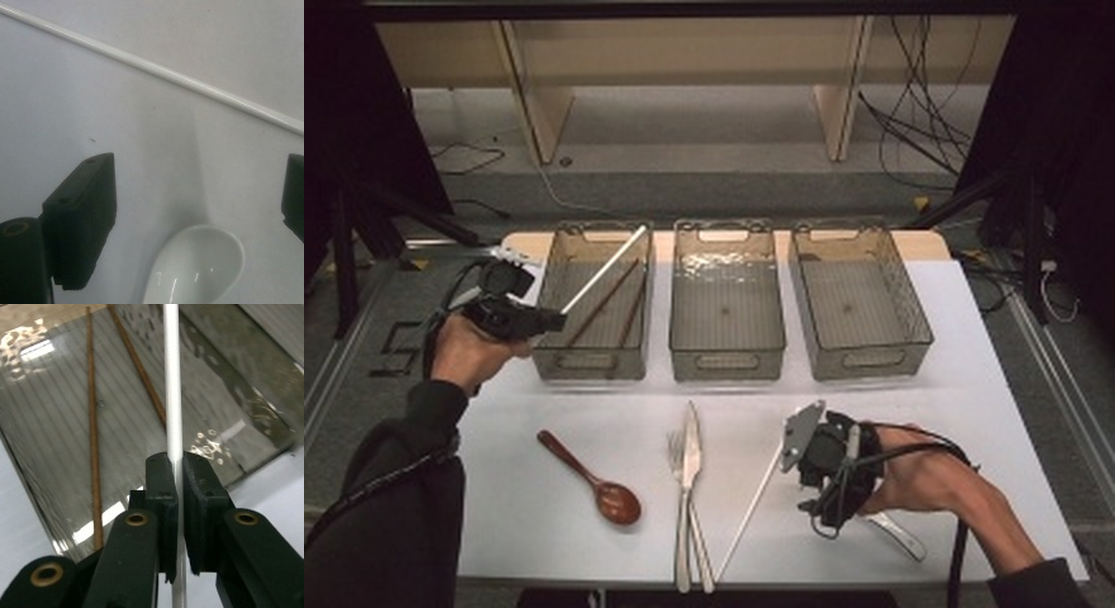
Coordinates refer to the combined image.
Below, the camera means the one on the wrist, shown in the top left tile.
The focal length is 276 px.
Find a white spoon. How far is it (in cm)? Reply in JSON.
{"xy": [198, 269], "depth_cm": 15.4}
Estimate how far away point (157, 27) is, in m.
0.153
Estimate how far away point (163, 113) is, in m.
0.153
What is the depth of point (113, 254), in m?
0.149
